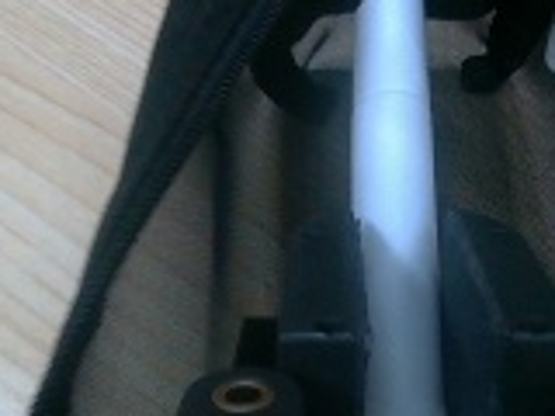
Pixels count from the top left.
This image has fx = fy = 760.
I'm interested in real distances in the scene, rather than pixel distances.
Straight-line distance, point <317, 334> to point <352, 296>: 0.9 cm.
Between point <296, 383> and point <431, 400>, the object deeper in the scene is point <431, 400>.
A string stretched from point <171, 306> to point <431, 400> would measure 8.2 cm.
